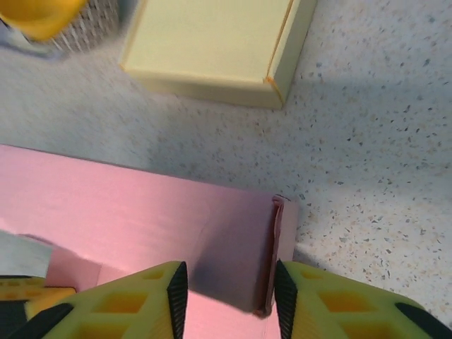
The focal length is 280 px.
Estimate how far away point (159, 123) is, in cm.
27.5
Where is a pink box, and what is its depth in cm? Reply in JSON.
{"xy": [114, 222], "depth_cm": 12.2}
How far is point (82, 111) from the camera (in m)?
0.329
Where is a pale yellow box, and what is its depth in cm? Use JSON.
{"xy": [227, 51], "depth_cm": 20.6}
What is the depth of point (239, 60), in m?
0.200
